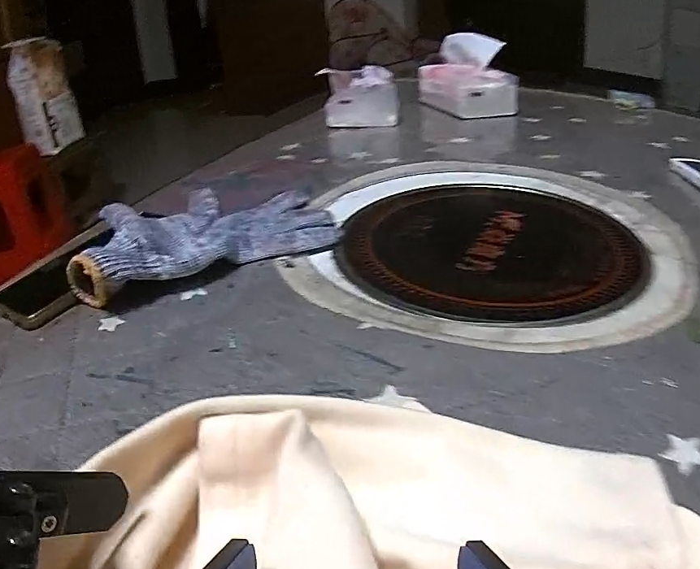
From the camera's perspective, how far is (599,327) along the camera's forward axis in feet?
1.094

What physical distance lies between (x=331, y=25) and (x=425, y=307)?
13.546ft

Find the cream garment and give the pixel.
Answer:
(438,495)

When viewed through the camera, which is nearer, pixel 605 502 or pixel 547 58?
pixel 605 502

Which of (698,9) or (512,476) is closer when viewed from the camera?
(512,476)

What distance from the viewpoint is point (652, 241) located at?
1.417ft

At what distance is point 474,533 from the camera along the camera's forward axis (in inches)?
7.26

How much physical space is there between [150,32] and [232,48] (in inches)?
45.24

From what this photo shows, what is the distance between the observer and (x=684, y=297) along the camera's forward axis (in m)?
0.358

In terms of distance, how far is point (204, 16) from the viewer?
3784mm

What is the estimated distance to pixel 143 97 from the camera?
459.1 cm

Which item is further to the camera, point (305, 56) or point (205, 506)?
point (305, 56)

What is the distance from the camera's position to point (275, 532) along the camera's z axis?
17.4 centimetres

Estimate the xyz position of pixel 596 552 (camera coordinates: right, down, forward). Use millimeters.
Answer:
(80, 82, 167)

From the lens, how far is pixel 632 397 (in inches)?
10.85

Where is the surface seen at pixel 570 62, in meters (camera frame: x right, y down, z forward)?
(1.668, -1.790, 4.277)

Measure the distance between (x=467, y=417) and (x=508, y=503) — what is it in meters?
0.079
